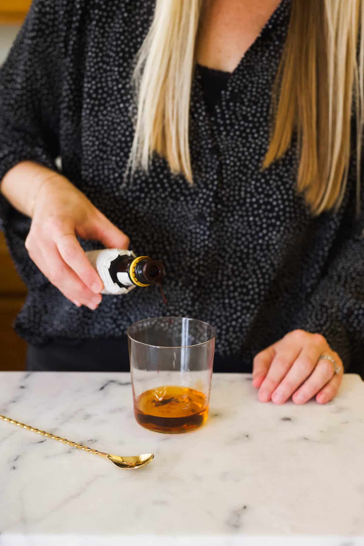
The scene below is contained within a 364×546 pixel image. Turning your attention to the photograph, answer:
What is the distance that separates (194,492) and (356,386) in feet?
1.18

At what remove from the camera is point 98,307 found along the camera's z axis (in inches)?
38.7

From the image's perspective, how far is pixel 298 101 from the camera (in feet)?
3.23

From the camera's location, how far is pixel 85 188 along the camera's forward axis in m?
1.00

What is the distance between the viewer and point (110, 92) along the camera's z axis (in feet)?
3.16

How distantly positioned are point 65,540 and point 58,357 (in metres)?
0.63

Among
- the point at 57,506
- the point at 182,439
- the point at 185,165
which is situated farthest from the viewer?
the point at 185,165

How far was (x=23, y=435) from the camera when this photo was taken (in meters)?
0.59

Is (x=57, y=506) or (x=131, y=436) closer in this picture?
(x=57, y=506)

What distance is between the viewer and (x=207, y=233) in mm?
948

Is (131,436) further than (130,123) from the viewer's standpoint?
No

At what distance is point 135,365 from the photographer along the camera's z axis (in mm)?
629

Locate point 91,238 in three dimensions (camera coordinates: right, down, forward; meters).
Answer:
(-0.14, -0.05, 0.83)

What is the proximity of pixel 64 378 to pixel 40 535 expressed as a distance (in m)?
0.32

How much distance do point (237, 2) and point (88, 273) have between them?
25.1 inches

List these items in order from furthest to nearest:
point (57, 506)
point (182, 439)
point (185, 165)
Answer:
point (185, 165) > point (182, 439) > point (57, 506)

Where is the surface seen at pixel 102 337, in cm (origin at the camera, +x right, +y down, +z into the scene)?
(-15, 12, 99)

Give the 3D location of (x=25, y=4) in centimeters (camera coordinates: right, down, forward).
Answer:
(-53, -90, 181)

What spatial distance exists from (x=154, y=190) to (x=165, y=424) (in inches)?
19.0

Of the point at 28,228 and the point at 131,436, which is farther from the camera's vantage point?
the point at 28,228

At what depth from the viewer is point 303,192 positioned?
98 centimetres

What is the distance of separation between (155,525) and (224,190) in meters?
0.63

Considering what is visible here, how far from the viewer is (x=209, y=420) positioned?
25.2 inches
